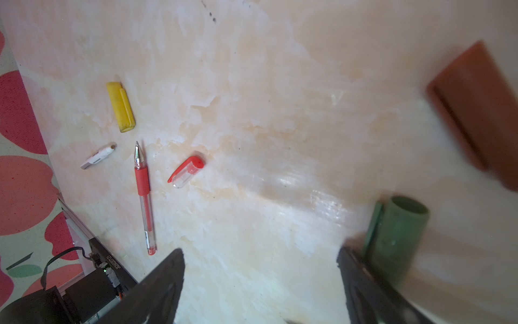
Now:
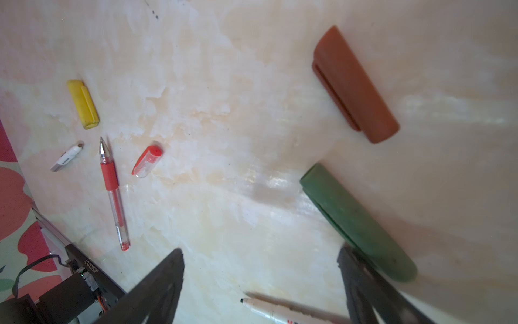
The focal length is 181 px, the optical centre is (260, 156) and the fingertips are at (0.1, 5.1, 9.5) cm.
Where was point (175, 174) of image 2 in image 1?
[216, 188]
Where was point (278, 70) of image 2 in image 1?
[368, 88]
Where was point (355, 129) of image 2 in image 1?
[479, 168]
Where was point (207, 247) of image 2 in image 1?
[245, 267]
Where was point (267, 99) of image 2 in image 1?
[348, 119]
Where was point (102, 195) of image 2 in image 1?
[131, 197]
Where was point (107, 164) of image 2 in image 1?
[140, 169]
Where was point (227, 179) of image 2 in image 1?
[280, 202]
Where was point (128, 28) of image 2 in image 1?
[177, 30]
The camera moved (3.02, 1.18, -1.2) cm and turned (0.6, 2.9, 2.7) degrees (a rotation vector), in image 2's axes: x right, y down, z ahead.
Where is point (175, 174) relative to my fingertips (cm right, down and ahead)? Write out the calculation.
Match in image 1: (216, 188)
Lens distortion: small
Corrected for the turn = (216, 188) rotated by (-0.6, -2.9, -2.7) degrees = (208, 193)
Parallax in x = 208 − 175 = 33 px
Pixels from centre = 208 − 260 = -52 px
Depth = (focal length × move right − pixels from centre × move ahead) / parallax = (181 × 3.02 − (-52) × (-1.2)) / 33 = (546.62 − 62.4) / 33 = 484.22 / 33 = 14.7 cm
Right of the camera = (x − centre x) × depth / focal length = (175 − 260) × 14.7 / 181 = -6.9 cm
Down from the camera = (y − centre y) × depth / focal length = (174 − 156) × 14.7 / 181 = 1.5 cm
Offset = (right, down, depth) − fingertips = (-6.9, 1.5, 14.7) − (0.1, 5.1, 9.5) = (-7.0, -3.6, 5.2) cm
Between the fingers? no
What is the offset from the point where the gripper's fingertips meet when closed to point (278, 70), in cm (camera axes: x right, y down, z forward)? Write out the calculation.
Match in image 1: (368, 88)
Lens distortion: small
Corrected for the turn = (368, 88) rotated by (-0.6, -2.9, -2.7) degrees = (352, 87)
Parallax in x = 352 − 278 = 74 px
Pixels from centre = 352 − 260 = 92 px
Depth = (focal length × move right − pixels from centre × move ahead) / parallax = (181 × 3.02 − 92 × (-1.2)) / 74 = (546.62 − (-110.4)) / 74 = 657.02 / 74 = 8.9 cm
Right of the camera ≈ 0.9 cm
Down from the camera ≈ -3.9 cm
Offset = (right, down, depth) − fingertips = (0.9, -3.9, 8.9) − (0.1, 5.1, 9.5) = (0.8, -9.0, -0.6) cm
Between the fingers? no
